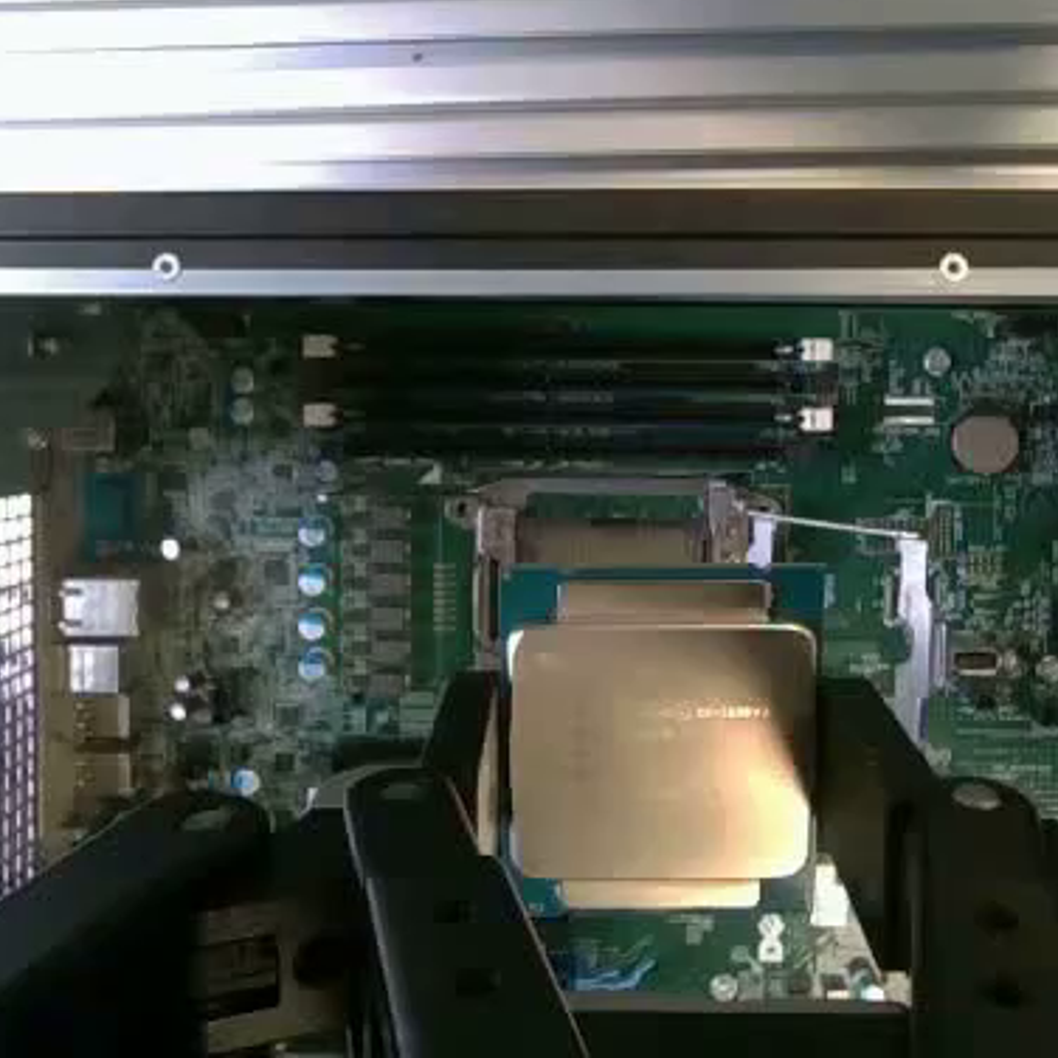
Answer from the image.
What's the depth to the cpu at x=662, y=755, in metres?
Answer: 0.137 metres
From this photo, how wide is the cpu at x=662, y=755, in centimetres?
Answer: 3.7 centimetres
